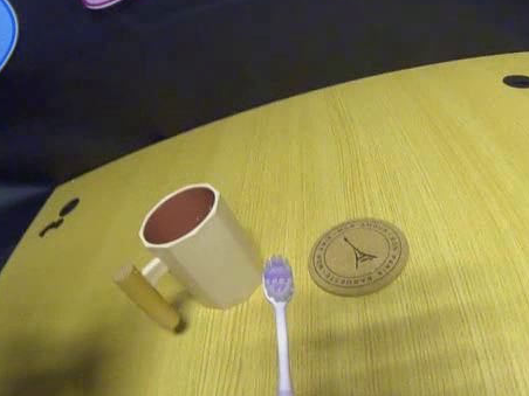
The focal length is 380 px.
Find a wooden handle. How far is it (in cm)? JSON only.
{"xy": [132, 283], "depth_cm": 30.3}
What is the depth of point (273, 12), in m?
0.48
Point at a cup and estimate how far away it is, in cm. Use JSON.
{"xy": [194, 236], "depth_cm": 29.1}
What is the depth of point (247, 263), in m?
0.34
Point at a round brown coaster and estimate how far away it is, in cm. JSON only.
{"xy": [361, 251], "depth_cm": 34.0}
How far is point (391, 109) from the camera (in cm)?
50.4
